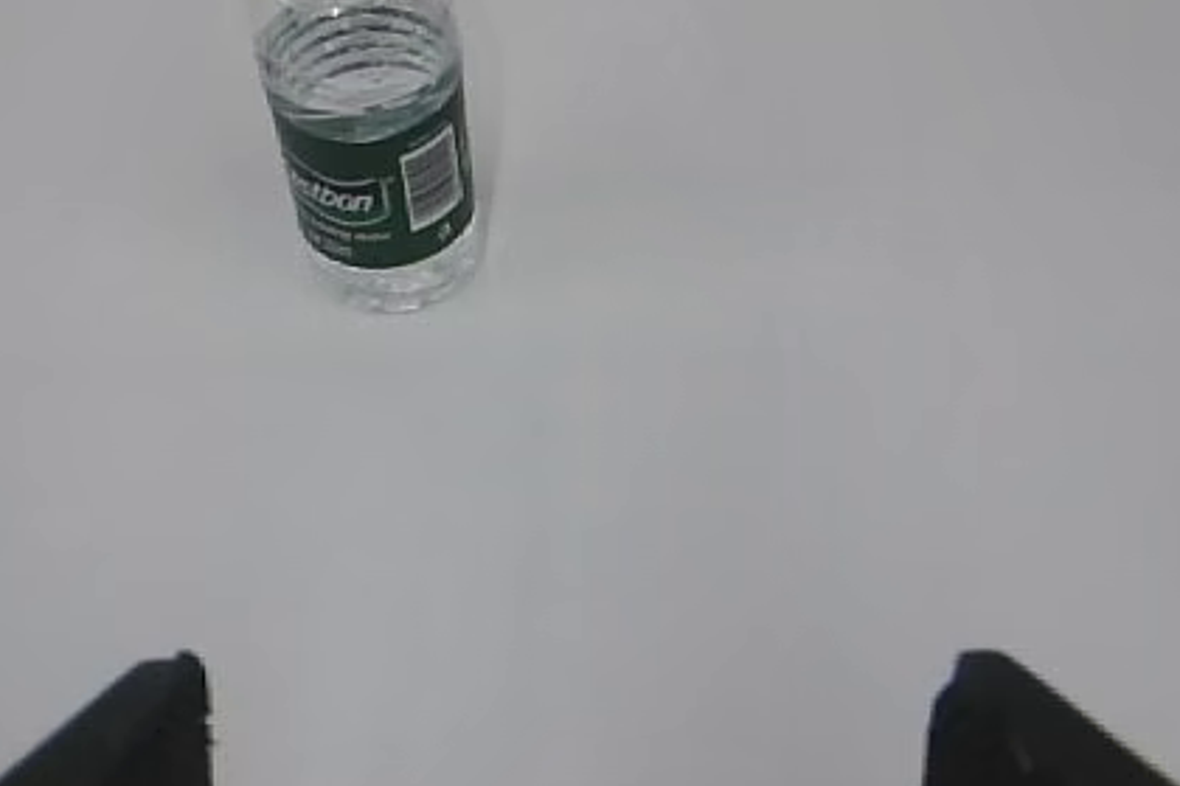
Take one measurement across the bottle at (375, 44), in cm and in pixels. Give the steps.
Physical size ≈ 5.7 cm
Edge pixels: (257, 59), (458, 34)
Size in pixels = √((458 − 257)² + (59 − 34)²) = 203 px
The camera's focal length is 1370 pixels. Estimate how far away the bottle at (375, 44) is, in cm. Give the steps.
Depth = focal length × physical size / size in pixels = 1370 × 5.7 / 203 = 38.5 cm
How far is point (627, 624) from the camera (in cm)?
37.7
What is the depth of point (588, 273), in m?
0.462
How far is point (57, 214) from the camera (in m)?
0.485
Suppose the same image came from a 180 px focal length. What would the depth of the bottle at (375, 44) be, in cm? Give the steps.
Depth = focal length × physical size / size in pixels = 180 × 5.7 / 203 = 5.1 cm
